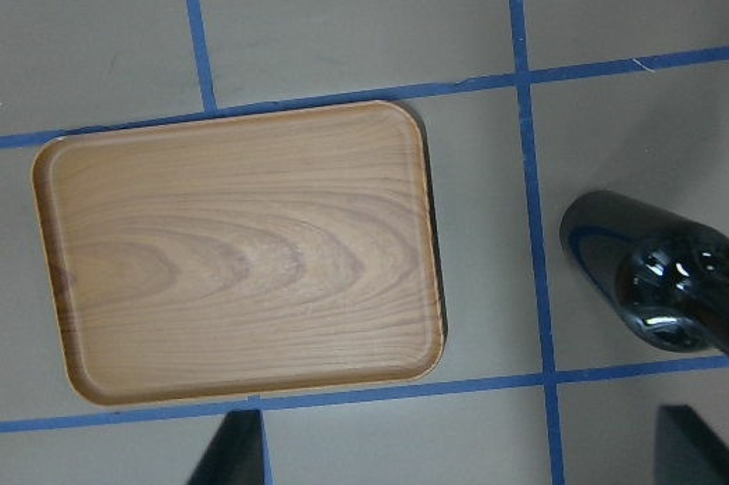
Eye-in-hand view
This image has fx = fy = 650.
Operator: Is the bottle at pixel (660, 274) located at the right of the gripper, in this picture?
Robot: Yes.
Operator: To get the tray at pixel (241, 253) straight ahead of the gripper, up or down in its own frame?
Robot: Move down.
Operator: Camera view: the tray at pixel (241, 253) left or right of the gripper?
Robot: Left, no doubt.
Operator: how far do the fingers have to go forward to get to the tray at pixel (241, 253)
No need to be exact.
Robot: About 0.36 metres, forward only.
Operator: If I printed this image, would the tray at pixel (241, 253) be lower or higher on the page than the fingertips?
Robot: The tray at pixel (241, 253) is higher in the image.
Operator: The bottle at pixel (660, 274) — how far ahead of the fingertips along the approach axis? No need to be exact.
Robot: Still 0.17 metres.
